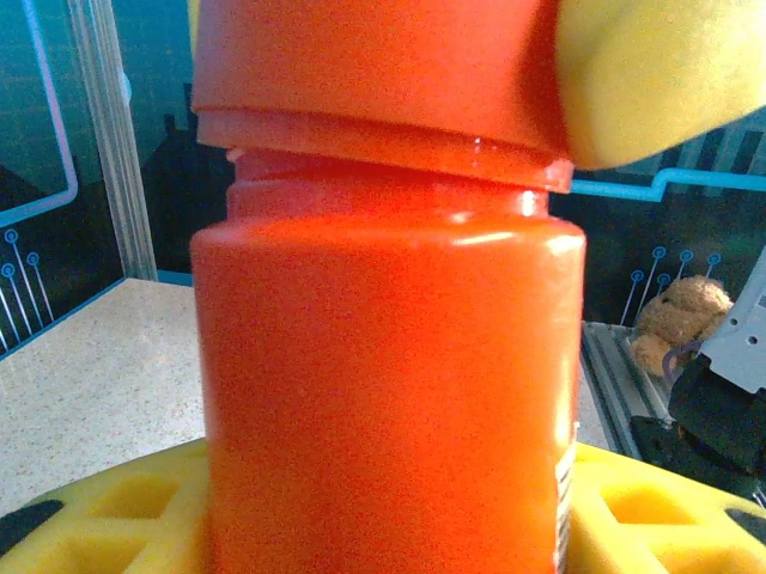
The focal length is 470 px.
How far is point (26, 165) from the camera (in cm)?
58.3
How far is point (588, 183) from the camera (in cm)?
62.2
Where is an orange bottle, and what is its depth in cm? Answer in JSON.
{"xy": [389, 275], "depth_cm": 4.4}
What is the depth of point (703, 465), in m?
0.402
